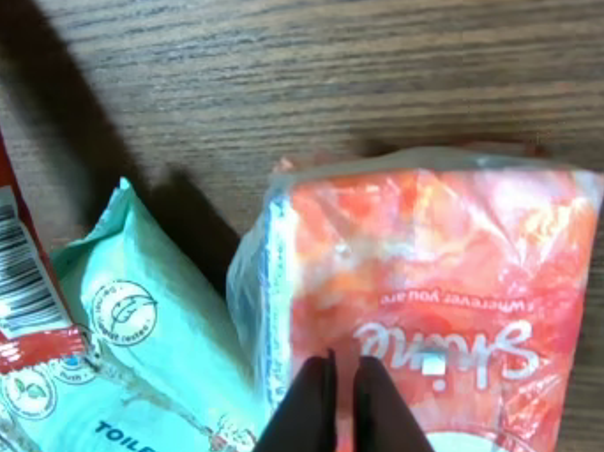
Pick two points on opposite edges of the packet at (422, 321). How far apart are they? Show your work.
Physical size ≈ 6.3 cm
Edges: (228, 288), (573, 348)
Size in pixels = sqrt((573 - 228)^2 + (348 - 288)^2) = 350 px
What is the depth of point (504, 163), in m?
0.094
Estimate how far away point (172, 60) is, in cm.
12.5
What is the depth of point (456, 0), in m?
0.106
